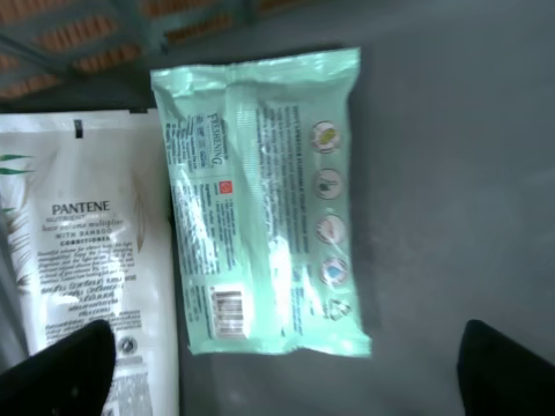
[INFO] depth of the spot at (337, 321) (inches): 6.5
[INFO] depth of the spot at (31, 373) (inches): 2.7
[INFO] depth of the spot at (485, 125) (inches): 6.7
